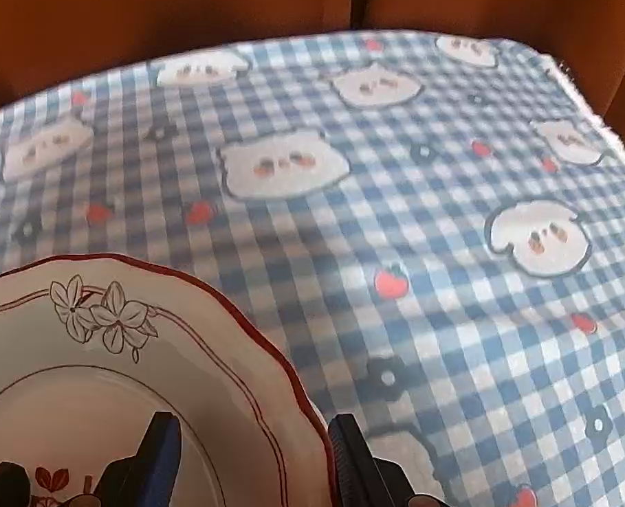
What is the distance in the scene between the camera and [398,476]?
0.081 metres

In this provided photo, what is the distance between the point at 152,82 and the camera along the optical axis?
1.314ft

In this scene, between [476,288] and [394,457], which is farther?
[476,288]

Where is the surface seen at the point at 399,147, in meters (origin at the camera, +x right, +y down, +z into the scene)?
(0.076, -0.093, 0.355)

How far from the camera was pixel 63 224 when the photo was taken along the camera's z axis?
28.0 cm

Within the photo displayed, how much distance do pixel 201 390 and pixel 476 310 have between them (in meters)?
0.206

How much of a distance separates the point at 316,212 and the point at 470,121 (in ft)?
0.701

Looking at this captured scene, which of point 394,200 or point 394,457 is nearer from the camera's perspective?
point 394,457

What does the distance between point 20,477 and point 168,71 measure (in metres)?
0.417

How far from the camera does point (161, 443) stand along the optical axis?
87mm

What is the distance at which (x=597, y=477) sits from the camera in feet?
0.656

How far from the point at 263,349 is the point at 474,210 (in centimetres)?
26.2

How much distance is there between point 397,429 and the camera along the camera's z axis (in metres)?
0.213

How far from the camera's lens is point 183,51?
431mm

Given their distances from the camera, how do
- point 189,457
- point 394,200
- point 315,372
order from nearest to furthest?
point 189,457, point 315,372, point 394,200

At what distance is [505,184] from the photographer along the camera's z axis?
13.48 inches

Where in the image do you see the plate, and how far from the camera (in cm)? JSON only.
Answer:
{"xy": [49, 398], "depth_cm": 11.6}

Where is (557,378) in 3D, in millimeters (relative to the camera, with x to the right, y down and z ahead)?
(166, 74, 239)
